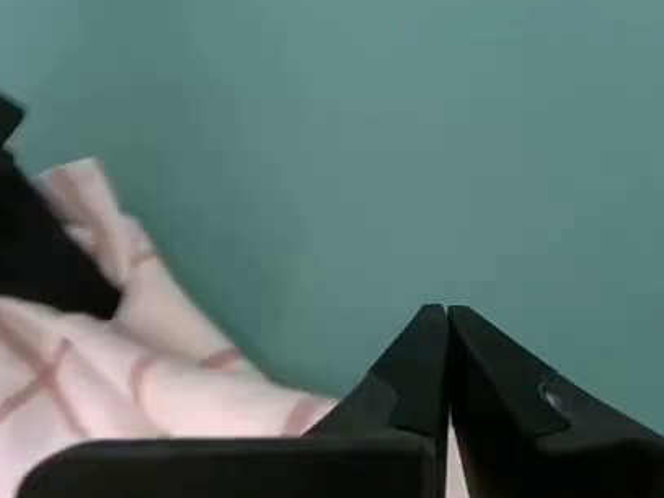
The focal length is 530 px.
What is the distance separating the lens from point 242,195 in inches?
9.86

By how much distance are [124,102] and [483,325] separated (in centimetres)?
24.5

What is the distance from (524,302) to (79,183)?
0.205m

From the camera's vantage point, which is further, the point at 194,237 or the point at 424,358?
the point at 194,237

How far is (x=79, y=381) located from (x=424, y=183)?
171 mm

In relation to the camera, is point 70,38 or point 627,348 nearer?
point 627,348

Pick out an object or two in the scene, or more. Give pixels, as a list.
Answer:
- towel (15, 399)

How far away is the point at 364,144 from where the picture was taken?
243 mm

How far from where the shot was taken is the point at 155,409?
0.220 metres

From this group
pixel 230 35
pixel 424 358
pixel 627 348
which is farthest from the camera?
pixel 230 35

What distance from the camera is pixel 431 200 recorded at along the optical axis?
22.7 cm

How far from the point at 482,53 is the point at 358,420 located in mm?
223

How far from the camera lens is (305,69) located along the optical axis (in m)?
0.262

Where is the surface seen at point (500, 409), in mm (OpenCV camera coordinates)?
(22, 21, 67)

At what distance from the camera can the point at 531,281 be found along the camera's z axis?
0.680 ft

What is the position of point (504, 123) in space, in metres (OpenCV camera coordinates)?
(0.078, -0.057, 0.229)

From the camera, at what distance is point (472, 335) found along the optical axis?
8.7cm

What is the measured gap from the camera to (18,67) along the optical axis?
11.91 inches
